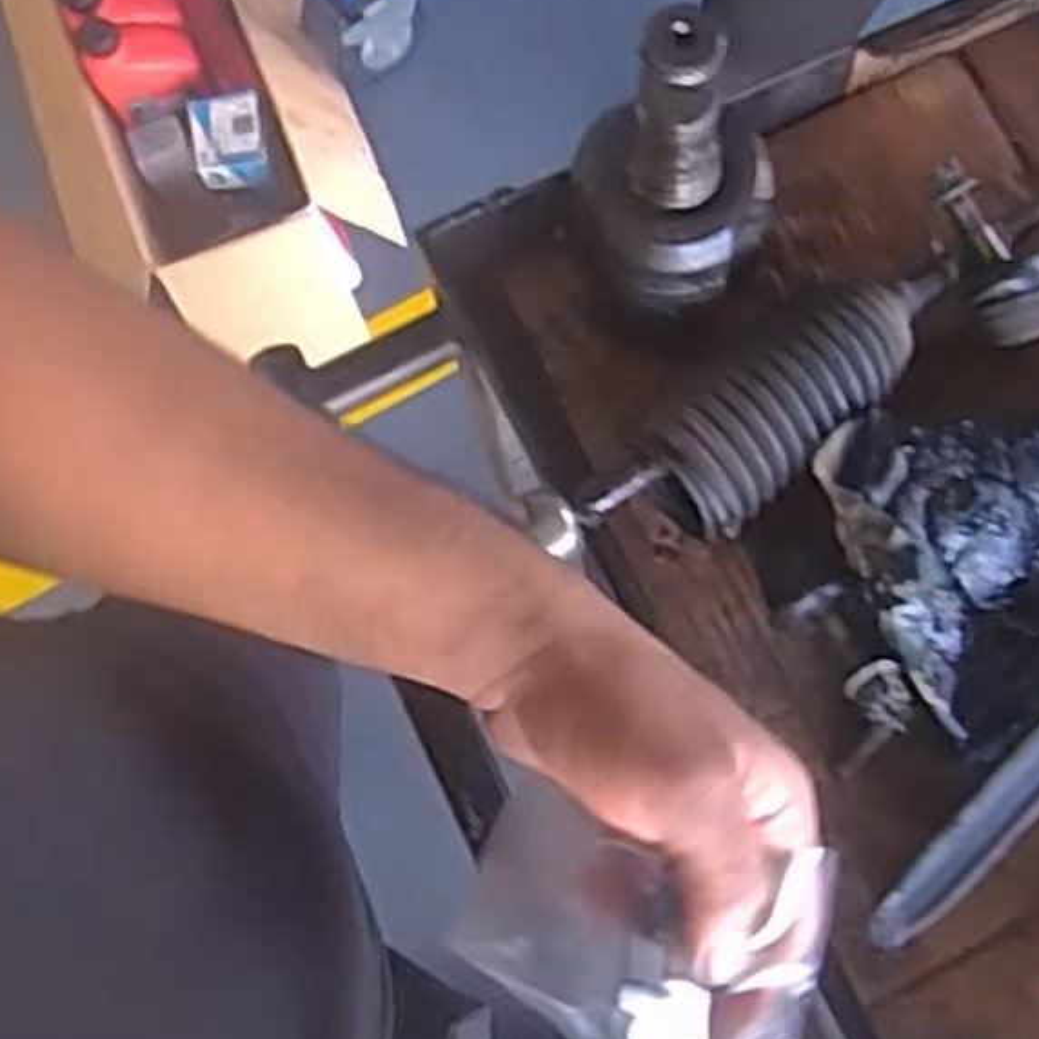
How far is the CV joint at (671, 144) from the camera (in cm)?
47.8
